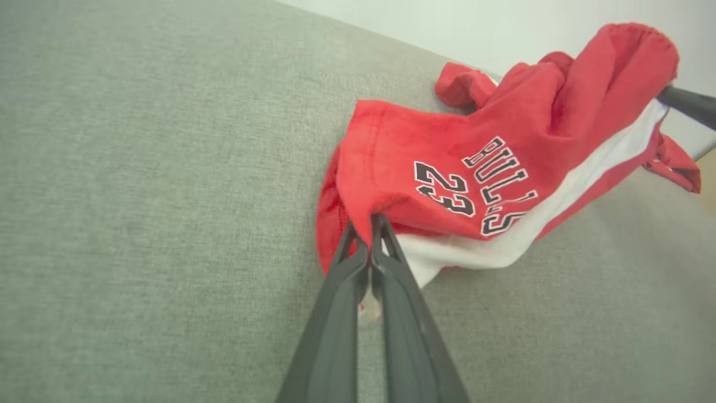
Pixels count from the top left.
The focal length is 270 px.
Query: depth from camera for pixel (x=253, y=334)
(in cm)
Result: 11.5cm
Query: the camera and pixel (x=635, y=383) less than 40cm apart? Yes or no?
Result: Yes
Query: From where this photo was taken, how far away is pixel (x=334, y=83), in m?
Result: 0.224m
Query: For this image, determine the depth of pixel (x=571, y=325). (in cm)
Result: 17.5cm
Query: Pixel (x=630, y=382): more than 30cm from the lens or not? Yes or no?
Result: No
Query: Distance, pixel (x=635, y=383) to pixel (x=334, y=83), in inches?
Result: 12.3in
